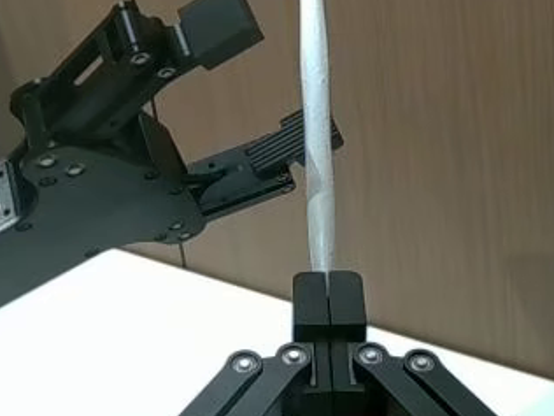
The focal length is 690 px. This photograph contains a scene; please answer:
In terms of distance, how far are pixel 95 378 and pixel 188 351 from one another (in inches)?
2.97

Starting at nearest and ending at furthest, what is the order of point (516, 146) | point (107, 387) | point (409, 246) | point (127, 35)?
point (127, 35) < point (516, 146) < point (409, 246) < point (107, 387)

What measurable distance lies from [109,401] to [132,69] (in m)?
0.41

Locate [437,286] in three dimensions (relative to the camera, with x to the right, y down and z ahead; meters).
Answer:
(0.115, 0.056, 0.503)

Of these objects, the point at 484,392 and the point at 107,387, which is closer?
the point at 484,392

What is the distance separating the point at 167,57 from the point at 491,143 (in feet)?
0.97

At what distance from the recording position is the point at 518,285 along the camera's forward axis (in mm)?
457

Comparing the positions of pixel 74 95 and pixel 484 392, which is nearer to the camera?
pixel 74 95

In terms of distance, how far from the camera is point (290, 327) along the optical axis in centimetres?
58.0

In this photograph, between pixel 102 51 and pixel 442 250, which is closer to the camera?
pixel 102 51

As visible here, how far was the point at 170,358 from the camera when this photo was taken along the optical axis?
0.57 meters

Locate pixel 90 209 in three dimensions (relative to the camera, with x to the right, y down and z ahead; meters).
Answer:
(-0.059, 0.000, 0.218)

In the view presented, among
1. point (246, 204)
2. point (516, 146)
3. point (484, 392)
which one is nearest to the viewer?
point (246, 204)

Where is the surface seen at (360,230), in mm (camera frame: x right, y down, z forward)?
(64, 16, 532)

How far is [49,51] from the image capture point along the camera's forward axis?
741 millimetres

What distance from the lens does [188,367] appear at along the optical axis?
21.76 inches

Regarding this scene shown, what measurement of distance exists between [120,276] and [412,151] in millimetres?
372

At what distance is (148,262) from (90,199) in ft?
1.75

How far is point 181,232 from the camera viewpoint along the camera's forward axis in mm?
251

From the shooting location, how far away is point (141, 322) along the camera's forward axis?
2.068 ft

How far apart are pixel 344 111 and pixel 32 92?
1.076ft

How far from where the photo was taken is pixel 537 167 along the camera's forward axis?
0.41 meters

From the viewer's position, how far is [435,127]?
44.9 cm
